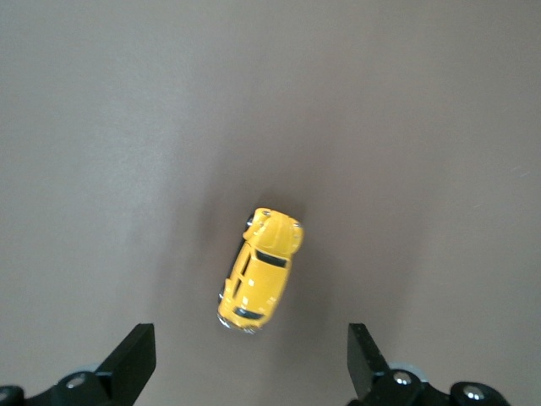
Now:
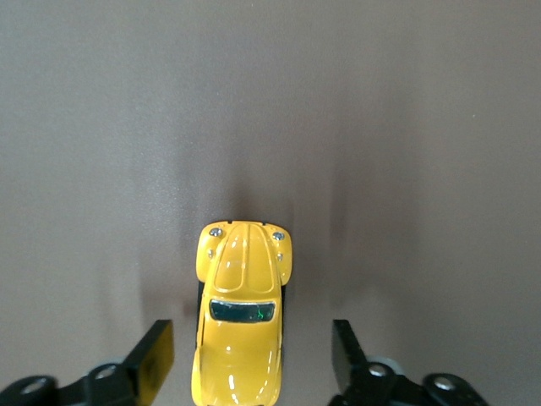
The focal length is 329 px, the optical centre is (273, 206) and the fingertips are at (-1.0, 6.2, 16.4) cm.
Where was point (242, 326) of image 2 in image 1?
[270, 266]
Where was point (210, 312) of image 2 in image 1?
[255, 255]
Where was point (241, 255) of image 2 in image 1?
[276, 230]
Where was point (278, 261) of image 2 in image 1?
[294, 239]
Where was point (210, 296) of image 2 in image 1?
[255, 247]
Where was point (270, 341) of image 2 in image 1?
[281, 278]
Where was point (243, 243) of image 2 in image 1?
[278, 224]
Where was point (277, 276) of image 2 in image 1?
[291, 247]
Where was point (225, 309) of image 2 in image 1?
[262, 255]
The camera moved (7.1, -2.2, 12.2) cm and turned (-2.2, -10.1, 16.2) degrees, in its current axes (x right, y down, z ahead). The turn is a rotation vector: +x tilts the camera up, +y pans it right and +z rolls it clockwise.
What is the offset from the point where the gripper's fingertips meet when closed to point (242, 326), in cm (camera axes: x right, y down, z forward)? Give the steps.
Same point in image 1: (270, 266)
Lens distortion: small
With the camera's turn undone = (270, 266) rotated by (2.2, 10.1, -16.2) degrees = (343, 244)
Parallax in x = 343 - 242 = 101 px
Pixels from centre = 343 - 273 = 70 px
Depth = (focal length * move right - pixels from centre * move ahead) / parallax = (329 * 7.1 - 70 * 12.2) / 101 = (2335.9 - 854) / 101 = 1481.9 / 101 = 14.7 cm
Right of the camera = (x - centre x) * depth / focal length = (242 - 273) * 14.7 / 329 = -1.4 cm
Down from the camera = (y - centre y) * depth / focal length = (326 - 206) * 14.7 / 329 = 5.4 cm
Offset = (right, down, depth) - fingertips = (-1.4, 5.4, 14.7) - (-1.0, 6.2, 16.4) = (-0.4, -0.8, -1.7) cm
Between the fingers? yes
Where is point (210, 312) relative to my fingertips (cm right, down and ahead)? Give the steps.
Same point in image 1: (255, 255)
Lens distortion: small
With the camera's turn undone = (255, 255) rotated by (2.2, 10.1, -16.2) degrees = (325, 238)
Parallax in x = 325 - 210 = 115 px
Pixels from centre = 325 - 273 = 52 px
Depth = (focal length * move right - pixels from centre * move ahead) / parallax = (329 * 7.1 - 52 * 12.2) / 115 = (2335.9 - 634.4) / 115 = 1701.5 / 115 = 14.8 cm
Right of the camera = (x - centre x) * depth / focal length = (210 - 273) * 14.8 / 329 = -2.8 cm
Down from the camera = (y - centre y) * depth / focal length = (312 - 206) * 14.8 / 329 = 4.8 cm
Offset = (right, down, depth) - fingertips = (-2.8, 4.8, 14.8) - (-1.0, 6.2, 16.4) = (-1.8, -1.4, -1.6) cm
Between the fingers? maybe
